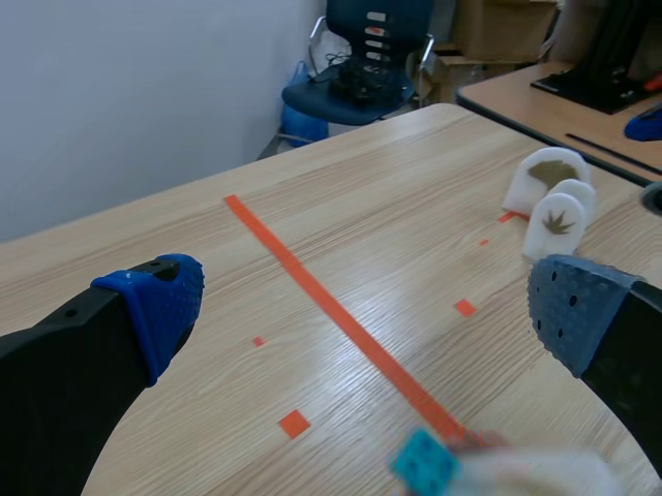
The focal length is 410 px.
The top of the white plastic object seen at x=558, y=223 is 84 mm above the table.
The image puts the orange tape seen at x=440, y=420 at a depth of 343 mm.
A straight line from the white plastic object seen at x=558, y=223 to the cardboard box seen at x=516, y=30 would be 2144 mm long.
